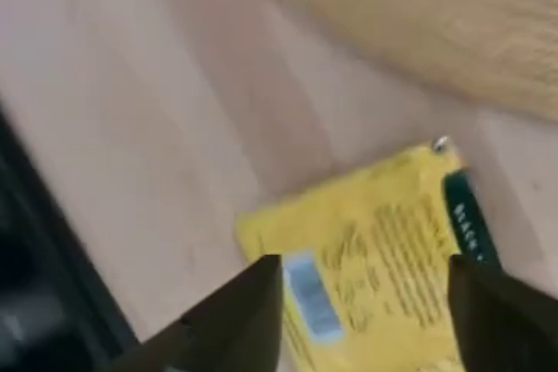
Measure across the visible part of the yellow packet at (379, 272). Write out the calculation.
Physical size ≈ 6.3 cm
Edge pixels: (341, 178), (415, 361)
Size in the image = √((415 − 341)² + (361 − 178)²) = 197 px
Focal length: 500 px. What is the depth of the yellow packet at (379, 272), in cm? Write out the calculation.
Distance from the camera = focal length × physical size ÷ size in the image = 500 × 6.3 ÷ 197 = 16.0 cm
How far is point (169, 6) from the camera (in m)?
0.15
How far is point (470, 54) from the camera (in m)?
0.14
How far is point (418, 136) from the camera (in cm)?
15.1
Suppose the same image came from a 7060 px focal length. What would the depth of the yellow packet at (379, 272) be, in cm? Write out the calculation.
Distance from the camera = focal length × physical size ÷ size in the image = 7060 × 6.3 ÷ 197 = 225.8 cm
